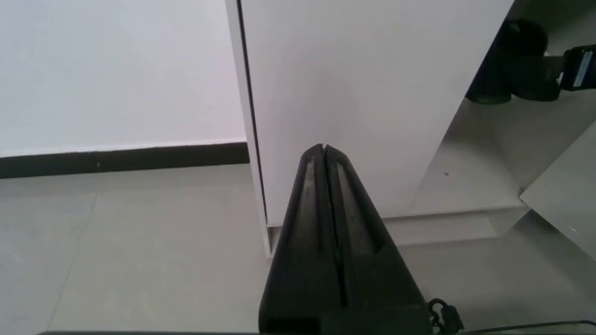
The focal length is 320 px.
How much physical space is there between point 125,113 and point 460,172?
596 mm

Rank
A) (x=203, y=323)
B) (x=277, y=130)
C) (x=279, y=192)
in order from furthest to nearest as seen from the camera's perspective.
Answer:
(x=203, y=323) → (x=279, y=192) → (x=277, y=130)

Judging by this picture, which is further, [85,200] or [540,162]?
[85,200]

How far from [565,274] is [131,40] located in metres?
0.845

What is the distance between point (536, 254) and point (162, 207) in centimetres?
72.3

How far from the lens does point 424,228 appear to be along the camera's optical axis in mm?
605

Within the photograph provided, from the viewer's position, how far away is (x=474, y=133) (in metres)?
0.585

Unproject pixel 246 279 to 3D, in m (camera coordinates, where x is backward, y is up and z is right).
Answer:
(-0.549, -0.195, -0.090)

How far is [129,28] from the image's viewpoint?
1.514 ft

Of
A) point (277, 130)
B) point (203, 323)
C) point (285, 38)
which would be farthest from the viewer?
point (203, 323)

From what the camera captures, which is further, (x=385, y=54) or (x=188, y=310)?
(x=188, y=310)

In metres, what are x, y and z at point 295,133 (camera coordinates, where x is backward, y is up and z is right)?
(-0.331, 0.035, -0.003)

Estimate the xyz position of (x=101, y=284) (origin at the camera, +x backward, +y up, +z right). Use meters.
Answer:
(-0.535, -0.201, -0.336)

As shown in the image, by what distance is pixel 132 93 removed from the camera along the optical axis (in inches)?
21.19

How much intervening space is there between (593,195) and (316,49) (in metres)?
0.425

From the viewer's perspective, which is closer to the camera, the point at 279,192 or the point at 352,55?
the point at 352,55

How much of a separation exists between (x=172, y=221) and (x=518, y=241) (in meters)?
0.670

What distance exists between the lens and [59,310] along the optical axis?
512 millimetres

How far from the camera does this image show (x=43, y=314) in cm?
50.8

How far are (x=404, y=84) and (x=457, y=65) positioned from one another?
1.92 inches

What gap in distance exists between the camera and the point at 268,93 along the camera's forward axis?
287 mm

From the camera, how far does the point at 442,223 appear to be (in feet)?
2.002

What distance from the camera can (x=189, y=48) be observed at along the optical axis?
0.490 metres
